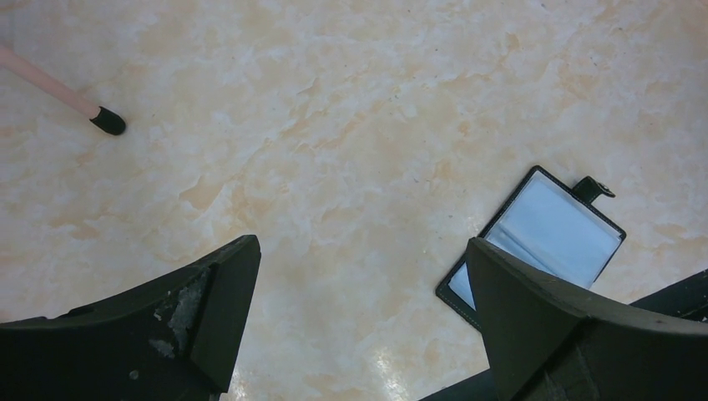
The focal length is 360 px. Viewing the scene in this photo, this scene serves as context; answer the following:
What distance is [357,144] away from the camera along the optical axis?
35.1 cm

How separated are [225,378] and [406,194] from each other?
0.250m

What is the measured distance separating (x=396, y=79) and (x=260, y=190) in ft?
0.572

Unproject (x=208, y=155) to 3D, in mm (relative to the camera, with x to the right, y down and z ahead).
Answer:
(-147, -43, 348)

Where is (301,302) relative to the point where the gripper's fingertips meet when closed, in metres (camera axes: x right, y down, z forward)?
(-0.052, 0.071, 0.171)

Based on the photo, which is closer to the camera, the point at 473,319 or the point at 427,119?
the point at 473,319

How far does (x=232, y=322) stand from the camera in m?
0.120

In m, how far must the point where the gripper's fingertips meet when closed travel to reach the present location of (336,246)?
0.184

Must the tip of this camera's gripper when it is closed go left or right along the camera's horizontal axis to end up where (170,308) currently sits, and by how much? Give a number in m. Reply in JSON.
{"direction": "left", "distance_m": 0.043}

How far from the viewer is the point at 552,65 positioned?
0.368 m

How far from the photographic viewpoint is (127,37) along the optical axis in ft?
1.230

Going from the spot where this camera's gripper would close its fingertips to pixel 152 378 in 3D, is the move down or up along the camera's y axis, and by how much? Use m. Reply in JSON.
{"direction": "down", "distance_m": 0.018}

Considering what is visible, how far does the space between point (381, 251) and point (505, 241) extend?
0.368 feet

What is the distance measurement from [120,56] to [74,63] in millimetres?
47

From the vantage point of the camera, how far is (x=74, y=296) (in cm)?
32.1

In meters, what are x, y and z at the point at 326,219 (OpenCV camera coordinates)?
(-0.031, 0.017, 0.336)

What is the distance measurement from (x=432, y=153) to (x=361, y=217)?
0.305 feet

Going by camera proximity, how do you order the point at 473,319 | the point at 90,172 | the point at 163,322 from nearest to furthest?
the point at 163,322 → the point at 473,319 → the point at 90,172

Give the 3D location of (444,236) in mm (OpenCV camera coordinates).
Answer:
(78, 33, 333)

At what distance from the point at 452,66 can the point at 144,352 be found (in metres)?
0.367

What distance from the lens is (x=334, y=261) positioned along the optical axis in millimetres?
328

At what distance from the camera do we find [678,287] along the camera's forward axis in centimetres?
32.4

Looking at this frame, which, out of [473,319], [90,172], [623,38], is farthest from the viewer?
[623,38]

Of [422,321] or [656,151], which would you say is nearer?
[422,321]

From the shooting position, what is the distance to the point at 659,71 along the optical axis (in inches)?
14.45

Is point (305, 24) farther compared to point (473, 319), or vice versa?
point (305, 24)

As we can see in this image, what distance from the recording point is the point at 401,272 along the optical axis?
32.6 centimetres
